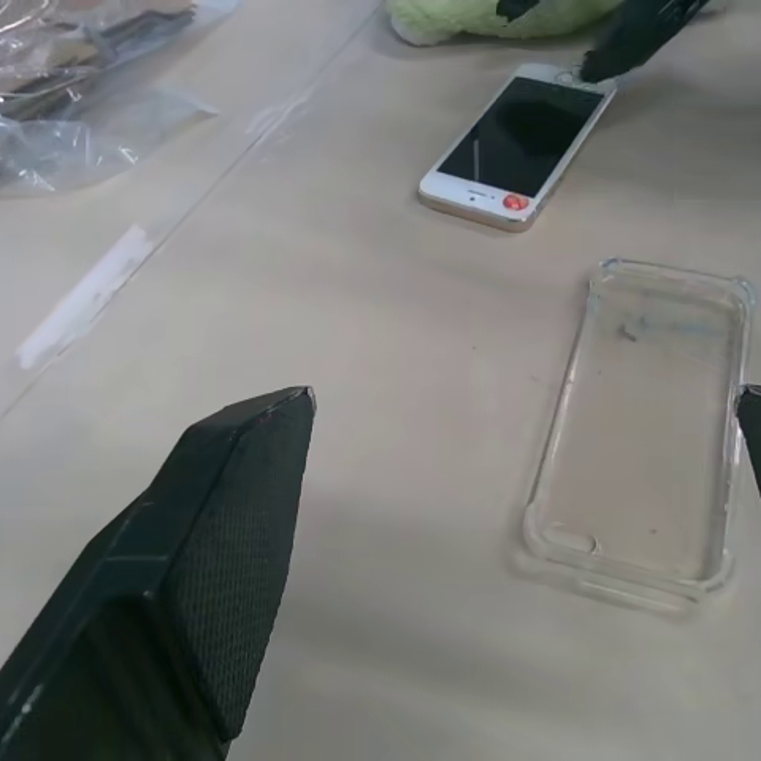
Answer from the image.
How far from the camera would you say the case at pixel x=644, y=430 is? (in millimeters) 208 millimeters.
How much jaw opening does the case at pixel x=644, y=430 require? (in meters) 0.060 meters.
